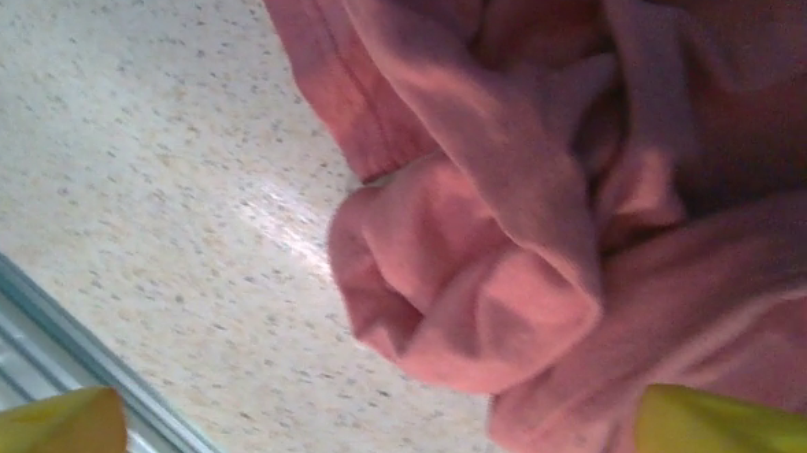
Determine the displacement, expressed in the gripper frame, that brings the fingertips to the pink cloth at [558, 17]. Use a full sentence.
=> In the end effector's own frame, reaching the pink cloth at [558, 17] takes a move of 2.3 inches right, 2.1 inches up and 4.6 inches forward.
